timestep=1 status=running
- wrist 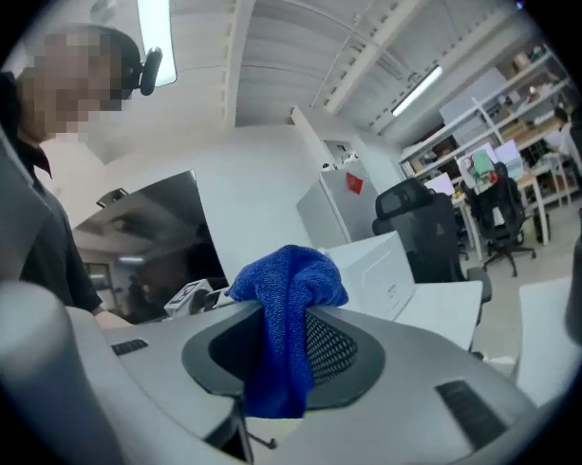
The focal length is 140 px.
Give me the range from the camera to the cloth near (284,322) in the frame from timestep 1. 0.09 m
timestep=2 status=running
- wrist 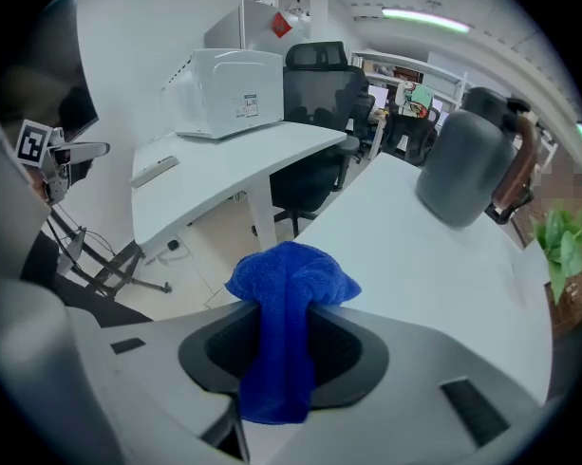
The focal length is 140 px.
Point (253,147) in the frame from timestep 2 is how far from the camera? 0.31 m
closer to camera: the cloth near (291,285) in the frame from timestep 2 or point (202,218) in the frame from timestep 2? the cloth near (291,285) in the frame from timestep 2
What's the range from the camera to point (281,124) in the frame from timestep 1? 1.73 m
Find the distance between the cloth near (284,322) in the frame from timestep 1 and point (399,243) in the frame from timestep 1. 0.53 m
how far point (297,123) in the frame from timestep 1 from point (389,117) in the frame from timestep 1 2.23 m
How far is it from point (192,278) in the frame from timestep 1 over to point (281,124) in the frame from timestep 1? 2.12 m
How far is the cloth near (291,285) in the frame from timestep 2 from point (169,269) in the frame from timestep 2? 1.40 m
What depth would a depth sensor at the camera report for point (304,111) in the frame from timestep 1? 1.62 m
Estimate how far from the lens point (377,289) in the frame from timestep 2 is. 0.12 m
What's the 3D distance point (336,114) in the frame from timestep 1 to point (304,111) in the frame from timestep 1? 0.60 m
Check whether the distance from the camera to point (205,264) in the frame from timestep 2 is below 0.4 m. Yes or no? no
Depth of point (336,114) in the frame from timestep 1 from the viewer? 1.82 m
